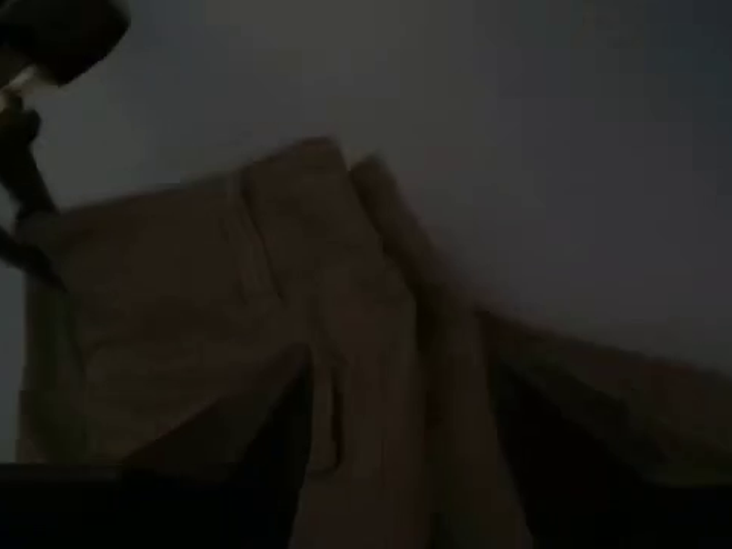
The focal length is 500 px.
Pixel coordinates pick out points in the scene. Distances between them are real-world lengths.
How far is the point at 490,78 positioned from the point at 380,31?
8.5 centimetres

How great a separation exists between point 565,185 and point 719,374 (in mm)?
113

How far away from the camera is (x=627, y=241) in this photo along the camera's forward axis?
24.8cm

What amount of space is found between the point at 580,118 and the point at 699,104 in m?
0.06

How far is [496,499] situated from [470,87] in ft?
0.74

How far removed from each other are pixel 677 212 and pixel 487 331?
0.11 m

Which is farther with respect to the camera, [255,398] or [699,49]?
[699,49]

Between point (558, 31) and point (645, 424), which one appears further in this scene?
point (558, 31)

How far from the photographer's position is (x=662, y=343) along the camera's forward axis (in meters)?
0.23

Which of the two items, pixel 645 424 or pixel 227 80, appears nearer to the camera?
pixel 645 424

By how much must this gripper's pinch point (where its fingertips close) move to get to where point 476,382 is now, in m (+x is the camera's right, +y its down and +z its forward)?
(0.045, 0.032, 0.128)

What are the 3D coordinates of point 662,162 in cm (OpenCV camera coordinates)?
(15.0, -5.7, 25.2)

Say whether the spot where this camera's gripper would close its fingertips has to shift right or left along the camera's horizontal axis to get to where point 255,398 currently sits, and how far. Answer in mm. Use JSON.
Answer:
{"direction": "left", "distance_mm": 24}

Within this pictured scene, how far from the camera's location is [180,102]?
1.200ft

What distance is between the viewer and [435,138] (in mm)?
294

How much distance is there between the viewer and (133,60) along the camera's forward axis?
0.40 meters

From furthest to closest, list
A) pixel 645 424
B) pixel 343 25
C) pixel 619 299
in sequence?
pixel 343 25 > pixel 619 299 > pixel 645 424

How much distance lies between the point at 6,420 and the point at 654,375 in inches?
15.94

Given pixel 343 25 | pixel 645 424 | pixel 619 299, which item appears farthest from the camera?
pixel 343 25

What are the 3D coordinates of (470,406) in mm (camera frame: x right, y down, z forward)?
(49, 62, 235)

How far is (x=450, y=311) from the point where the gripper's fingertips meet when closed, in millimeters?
145

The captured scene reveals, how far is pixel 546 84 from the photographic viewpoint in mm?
282

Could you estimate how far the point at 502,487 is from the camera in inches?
8.82

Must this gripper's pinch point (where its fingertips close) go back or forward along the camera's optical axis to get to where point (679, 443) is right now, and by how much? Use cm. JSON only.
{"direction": "back", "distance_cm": 4.4}

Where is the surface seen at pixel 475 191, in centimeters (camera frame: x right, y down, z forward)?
(6.1, -4.6, 27.8)

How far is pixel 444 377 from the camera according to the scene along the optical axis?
24.0cm

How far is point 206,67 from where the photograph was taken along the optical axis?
367mm
